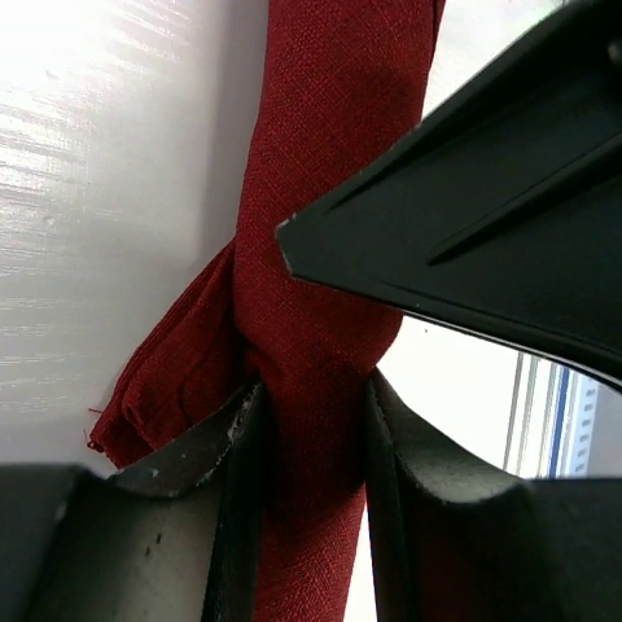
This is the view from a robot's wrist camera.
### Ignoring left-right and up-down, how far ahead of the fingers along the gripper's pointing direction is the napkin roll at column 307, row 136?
around 27 mm

